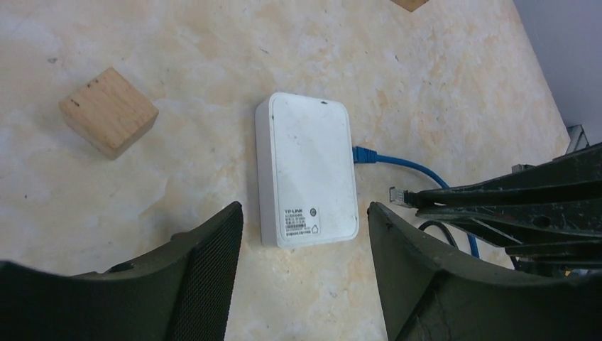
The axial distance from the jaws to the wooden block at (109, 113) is 3.1 cm.
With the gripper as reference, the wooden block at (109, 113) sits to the left.
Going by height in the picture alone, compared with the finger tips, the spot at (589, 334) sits lower.
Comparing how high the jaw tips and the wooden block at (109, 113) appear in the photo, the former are lower.
